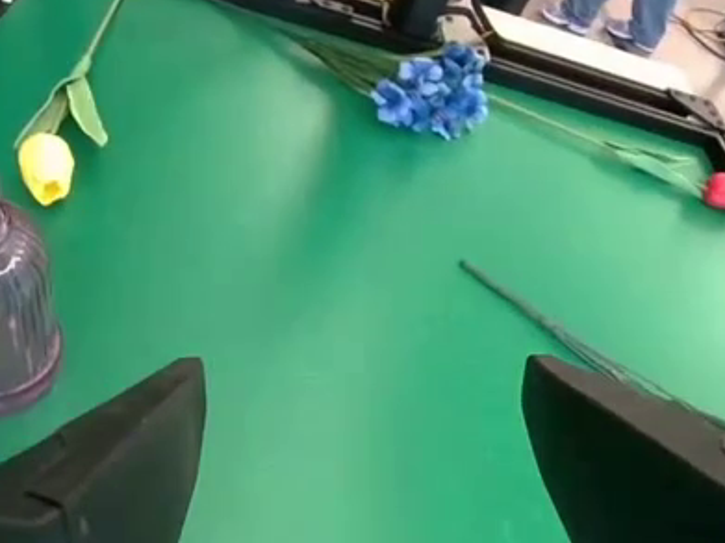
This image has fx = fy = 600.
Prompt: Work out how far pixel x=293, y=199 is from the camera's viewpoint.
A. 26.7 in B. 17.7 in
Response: B.

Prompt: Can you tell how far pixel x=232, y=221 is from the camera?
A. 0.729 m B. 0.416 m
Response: B.

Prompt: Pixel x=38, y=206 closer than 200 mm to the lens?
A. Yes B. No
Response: B.

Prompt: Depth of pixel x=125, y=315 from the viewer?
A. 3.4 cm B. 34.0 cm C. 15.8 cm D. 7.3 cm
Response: B.

